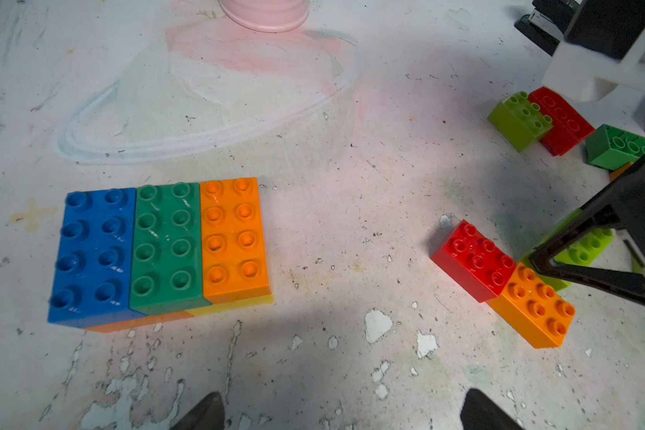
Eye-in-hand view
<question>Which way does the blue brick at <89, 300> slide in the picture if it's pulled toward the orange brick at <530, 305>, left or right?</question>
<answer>right</answer>
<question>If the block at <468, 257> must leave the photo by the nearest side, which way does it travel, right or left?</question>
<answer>right</answer>
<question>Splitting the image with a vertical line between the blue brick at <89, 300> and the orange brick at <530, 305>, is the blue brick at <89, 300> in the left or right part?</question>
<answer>left</answer>
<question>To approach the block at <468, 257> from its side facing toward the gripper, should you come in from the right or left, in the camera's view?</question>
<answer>left</answer>
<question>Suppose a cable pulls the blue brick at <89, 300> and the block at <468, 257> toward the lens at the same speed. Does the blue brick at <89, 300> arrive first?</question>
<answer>yes</answer>
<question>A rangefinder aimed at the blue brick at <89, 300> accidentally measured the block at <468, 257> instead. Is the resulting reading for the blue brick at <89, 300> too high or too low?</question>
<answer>too high</answer>
